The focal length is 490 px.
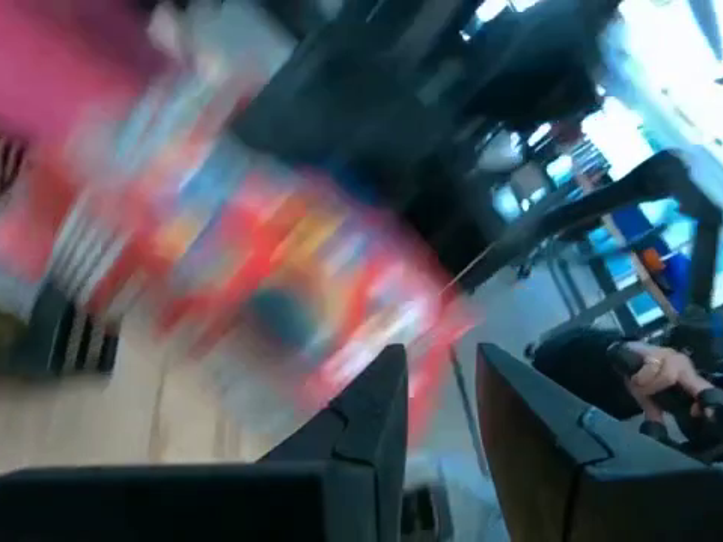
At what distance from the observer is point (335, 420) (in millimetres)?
71

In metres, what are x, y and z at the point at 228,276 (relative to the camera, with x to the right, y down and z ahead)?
(-0.034, 0.001, 0.129)

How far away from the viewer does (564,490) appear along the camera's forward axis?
0.199ft

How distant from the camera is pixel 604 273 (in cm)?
355.4

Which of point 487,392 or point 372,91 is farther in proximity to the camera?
point 372,91

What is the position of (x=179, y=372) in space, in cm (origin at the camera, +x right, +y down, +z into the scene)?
(-13.5, 7.6, 37.3)

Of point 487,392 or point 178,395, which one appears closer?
point 487,392

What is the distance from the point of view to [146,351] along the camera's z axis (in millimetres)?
362

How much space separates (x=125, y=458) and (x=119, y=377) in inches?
2.16

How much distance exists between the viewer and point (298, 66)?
17.9cm

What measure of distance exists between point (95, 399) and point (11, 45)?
1.028ft

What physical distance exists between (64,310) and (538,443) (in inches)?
13.50

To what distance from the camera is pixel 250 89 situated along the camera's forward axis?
166 mm

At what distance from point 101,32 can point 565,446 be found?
55.9 cm

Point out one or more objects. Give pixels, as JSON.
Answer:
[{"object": "packet", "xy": [255, 258]}]

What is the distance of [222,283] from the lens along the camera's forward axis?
0.422 feet

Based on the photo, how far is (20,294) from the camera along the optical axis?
0.25 m
